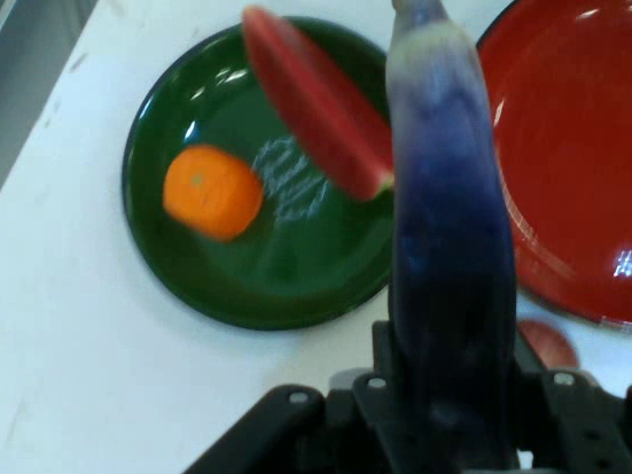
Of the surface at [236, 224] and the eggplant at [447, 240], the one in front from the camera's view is the eggplant at [447, 240].
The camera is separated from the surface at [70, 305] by 52.3 cm.
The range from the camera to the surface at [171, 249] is 49.5 cm.
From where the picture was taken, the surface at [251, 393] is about 48.2 cm away.
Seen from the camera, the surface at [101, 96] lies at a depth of 54.6 cm.
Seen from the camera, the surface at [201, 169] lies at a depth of 45.1 cm.
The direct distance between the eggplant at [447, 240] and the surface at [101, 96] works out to 46.1 cm.
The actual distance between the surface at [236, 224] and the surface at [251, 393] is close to 11.8 cm.
